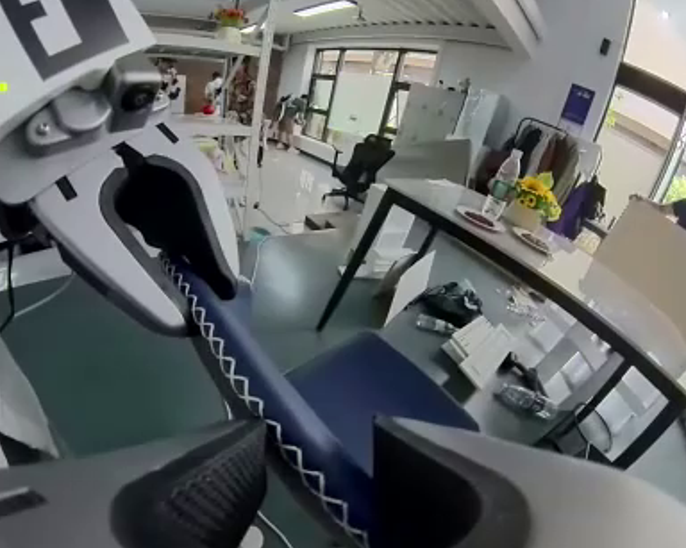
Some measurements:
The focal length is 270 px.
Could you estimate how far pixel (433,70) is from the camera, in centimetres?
About 352 cm
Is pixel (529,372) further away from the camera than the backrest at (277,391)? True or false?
True
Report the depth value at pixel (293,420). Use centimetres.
About 10 cm
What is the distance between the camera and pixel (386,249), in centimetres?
About 176 cm
